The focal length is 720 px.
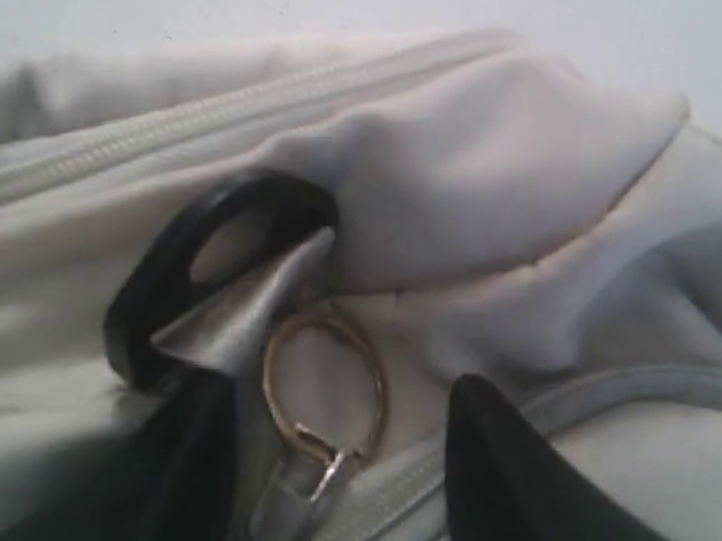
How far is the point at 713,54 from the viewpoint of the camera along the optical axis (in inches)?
11.00

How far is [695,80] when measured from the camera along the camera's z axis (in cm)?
27.8

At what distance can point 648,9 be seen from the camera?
281mm

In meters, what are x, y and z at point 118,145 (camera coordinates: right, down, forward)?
(-0.039, -0.020, 0.116)

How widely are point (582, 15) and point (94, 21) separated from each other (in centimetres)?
19.2

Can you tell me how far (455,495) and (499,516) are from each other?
21mm

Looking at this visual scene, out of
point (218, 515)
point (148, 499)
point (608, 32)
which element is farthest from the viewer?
point (608, 32)

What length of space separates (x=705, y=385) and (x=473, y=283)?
0.157ft

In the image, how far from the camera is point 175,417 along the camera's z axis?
9.6 cm

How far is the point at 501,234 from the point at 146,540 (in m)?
0.08

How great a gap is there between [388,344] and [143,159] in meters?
0.05

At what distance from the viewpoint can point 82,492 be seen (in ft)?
0.26

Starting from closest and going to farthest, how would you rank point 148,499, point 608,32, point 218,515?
point 148,499 → point 218,515 → point 608,32

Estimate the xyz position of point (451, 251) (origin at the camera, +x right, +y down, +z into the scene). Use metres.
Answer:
(0.015, -0.003, 0.123)

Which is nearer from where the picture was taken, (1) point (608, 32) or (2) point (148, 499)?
(2) point (148, 499)

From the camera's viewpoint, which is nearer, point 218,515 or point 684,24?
point 218,515

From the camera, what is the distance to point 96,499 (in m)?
0.08

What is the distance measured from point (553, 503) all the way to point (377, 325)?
5.4 cm

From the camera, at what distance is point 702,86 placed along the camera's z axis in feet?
0.91

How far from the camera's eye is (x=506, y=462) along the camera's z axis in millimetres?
90

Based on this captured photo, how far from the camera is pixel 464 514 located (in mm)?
106

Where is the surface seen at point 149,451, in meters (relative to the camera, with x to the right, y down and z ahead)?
(-0.026, 0.022, 0.088)

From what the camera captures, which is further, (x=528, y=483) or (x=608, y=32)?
(x=608, y=32)
